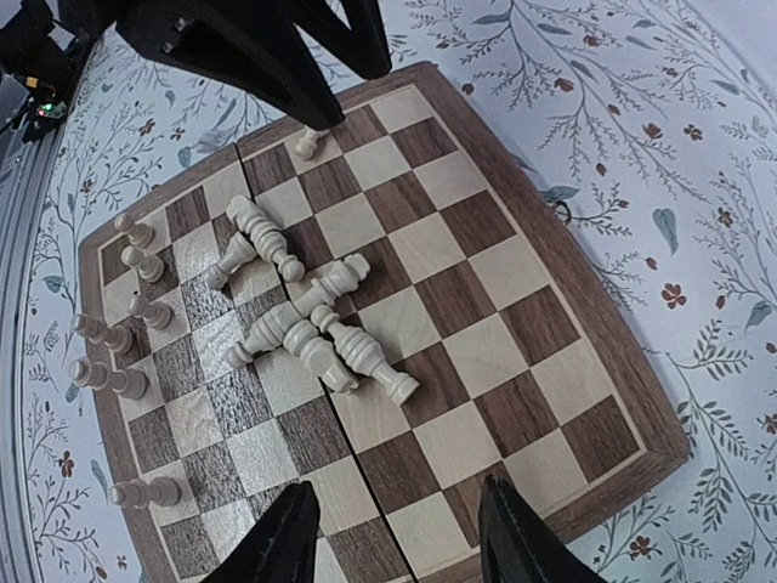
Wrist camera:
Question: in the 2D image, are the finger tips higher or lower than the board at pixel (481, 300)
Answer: In the 2D image, the finger tips appear lower than the board at pixel (481, 300).

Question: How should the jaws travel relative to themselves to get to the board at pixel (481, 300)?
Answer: Approximately 4.2 cm to the right, 0.0 cm up and 11.0 cm forward.

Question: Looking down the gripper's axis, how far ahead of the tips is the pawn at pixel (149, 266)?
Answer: I'd say 13.7 cm.

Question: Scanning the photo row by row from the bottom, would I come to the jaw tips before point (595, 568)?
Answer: No.

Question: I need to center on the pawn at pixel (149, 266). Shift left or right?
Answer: Looks like left.

